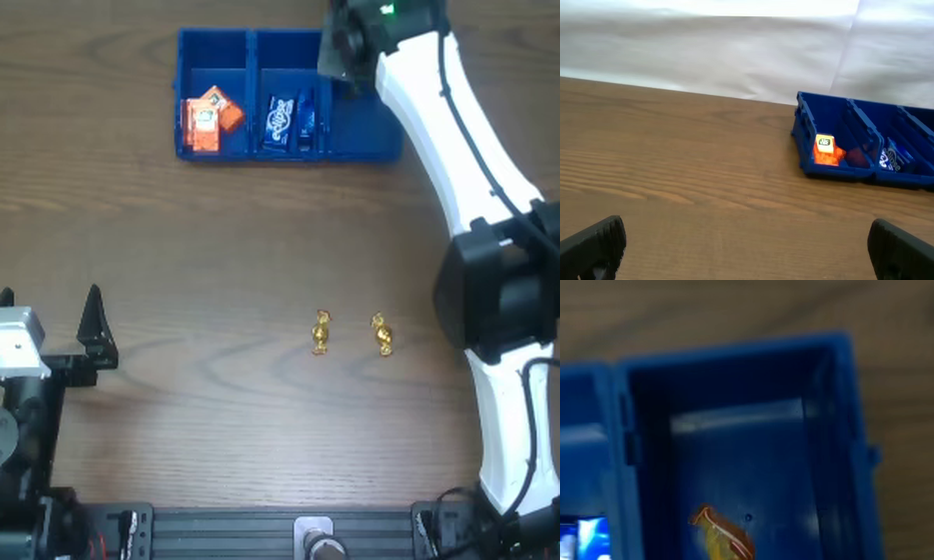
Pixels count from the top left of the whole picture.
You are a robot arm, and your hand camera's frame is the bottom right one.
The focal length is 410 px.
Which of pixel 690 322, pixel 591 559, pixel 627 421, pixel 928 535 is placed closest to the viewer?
pixel 627 421

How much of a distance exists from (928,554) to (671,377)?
17.7 cm

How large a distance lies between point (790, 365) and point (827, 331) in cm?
8.1

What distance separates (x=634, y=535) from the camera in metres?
0.156

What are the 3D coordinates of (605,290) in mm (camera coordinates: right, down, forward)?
(-91, -83, 264)

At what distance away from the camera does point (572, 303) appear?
26.2 cm

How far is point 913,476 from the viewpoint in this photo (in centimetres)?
24.5

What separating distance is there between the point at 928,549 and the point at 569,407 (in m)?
0.215

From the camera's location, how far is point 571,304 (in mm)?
262

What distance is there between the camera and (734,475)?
0.784 feet

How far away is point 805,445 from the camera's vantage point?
24.5cm

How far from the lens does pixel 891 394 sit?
255 millimetres

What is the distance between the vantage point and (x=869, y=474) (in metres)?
0.162

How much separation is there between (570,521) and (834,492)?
0.144 meters

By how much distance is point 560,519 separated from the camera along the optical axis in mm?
226

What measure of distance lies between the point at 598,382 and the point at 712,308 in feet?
0.381

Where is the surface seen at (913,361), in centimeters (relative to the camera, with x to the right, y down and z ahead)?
(10.2, -3.5, 26.0)

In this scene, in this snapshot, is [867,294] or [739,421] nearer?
[739,421]

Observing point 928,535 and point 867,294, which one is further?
point 867,294

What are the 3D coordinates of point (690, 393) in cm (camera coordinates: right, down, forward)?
(-2.9, -1.4, 21.1)

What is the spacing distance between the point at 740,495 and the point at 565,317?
6.24 inches

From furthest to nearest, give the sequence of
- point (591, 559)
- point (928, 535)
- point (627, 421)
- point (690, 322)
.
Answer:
point (690, 322) → point (928, 535) → point (591, 559) → point (627, 421)
